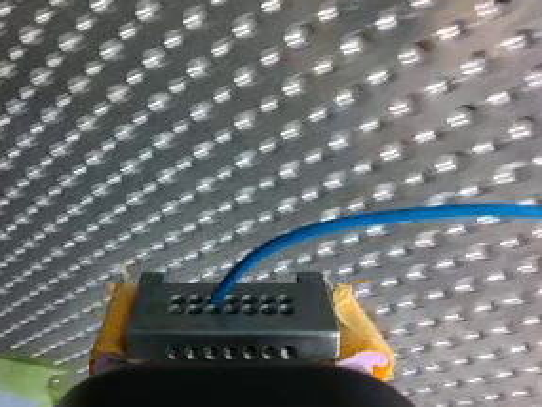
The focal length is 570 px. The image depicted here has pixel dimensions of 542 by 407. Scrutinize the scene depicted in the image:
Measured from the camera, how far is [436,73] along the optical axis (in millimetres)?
203

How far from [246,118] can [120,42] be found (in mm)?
60

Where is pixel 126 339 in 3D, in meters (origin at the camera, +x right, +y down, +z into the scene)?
(-0.028, 0.027, 0.110)

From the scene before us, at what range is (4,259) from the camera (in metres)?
0.364

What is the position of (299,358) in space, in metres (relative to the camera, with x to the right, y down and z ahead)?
(0.006, 0.030, 0.112)

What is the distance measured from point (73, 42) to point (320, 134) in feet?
0.368

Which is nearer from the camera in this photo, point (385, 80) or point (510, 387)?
point (385, 80)

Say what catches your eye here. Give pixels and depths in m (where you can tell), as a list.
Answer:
- silver perforated metal table (99, 122): 0.265 m
- thin blue cable (406, 215)

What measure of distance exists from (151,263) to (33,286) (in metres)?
0.111

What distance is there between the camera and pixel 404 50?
202mm

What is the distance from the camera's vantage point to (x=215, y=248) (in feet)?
0.960

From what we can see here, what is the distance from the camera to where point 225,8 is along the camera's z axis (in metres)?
0.212

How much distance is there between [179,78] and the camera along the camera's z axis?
0.236 metres

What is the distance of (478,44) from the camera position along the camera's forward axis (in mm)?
194

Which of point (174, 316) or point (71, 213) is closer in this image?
point (174, 316)

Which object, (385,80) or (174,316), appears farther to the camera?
(385,80)

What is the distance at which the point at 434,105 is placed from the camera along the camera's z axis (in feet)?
0.691

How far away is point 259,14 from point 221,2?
1.5 cm
